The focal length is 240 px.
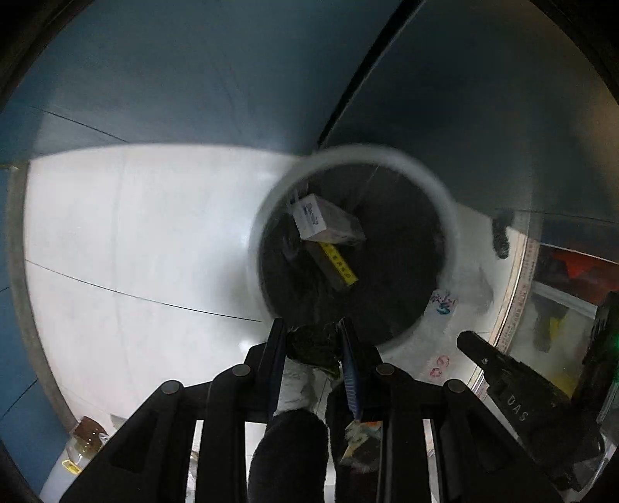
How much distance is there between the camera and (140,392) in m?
0.47

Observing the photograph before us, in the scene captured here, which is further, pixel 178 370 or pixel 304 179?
pixel 178 370

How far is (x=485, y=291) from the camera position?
523mm

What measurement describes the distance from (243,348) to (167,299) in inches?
7.59

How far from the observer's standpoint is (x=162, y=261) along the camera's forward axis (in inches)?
16.61

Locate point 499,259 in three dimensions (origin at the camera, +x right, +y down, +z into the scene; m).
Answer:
(0.523, 0.008, 0.509)

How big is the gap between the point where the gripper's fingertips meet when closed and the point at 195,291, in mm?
386

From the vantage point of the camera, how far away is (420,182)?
0.23 meters

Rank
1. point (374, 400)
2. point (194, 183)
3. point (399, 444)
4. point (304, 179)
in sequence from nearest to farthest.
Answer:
point (399, 444) < point (374, 400) < point (304, 179) < point (194, 183)

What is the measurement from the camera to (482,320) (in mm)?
541

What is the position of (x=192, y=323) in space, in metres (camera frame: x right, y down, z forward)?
(-0.248, 0.141, 0.453)

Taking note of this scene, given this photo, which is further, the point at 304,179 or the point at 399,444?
the point at 304,179

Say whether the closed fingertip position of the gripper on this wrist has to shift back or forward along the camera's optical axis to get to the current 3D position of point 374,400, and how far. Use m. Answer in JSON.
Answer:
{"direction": "back", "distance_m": 0.066}

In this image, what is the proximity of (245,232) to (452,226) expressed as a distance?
0.34m

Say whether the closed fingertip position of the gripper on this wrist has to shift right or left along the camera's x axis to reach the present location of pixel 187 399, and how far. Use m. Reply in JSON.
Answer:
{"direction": "left", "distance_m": 0.039}

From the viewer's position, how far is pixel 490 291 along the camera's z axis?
52.6 cm

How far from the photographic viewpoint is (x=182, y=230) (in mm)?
415

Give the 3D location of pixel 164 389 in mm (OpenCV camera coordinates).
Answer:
(-48, 43, 60)

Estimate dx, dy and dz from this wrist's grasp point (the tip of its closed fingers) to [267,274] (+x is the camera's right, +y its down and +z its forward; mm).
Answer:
(-46, -16, 129)

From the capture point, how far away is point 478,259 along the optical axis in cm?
50.1

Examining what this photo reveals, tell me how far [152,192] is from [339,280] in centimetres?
39.5

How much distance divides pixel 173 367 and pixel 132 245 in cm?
30.2

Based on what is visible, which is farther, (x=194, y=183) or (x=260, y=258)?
(x=194, y=183)

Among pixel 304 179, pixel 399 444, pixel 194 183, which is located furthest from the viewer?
pixel 194 183

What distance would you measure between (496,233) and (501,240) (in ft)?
0.10

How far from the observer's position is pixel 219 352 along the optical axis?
0.47 meters

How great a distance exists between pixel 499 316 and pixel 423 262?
564 millimetres
